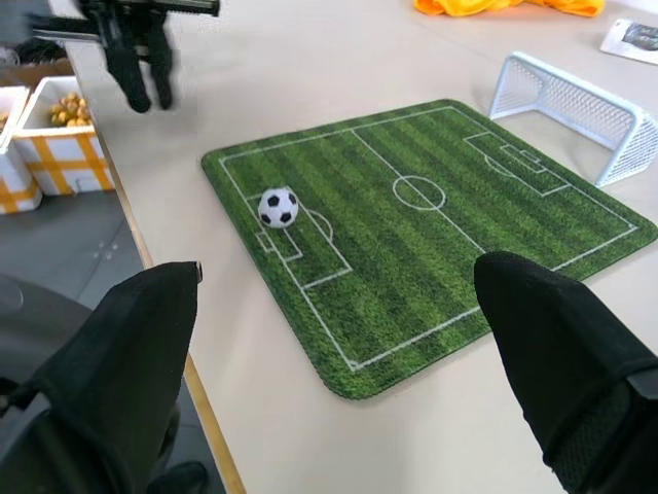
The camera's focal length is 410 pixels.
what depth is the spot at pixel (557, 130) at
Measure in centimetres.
It's about 34.3 centimetres away.

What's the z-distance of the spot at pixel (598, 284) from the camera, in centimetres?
I'd estimate 21.8 centimetres.

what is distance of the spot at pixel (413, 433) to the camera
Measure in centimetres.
Estimated at 15.7 centimetres.

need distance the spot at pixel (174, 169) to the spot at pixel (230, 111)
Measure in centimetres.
About 8.8 centimetres apart.

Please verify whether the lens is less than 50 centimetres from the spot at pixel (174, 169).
Yes.

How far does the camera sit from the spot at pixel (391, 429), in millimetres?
Depth: 158 millimetres.

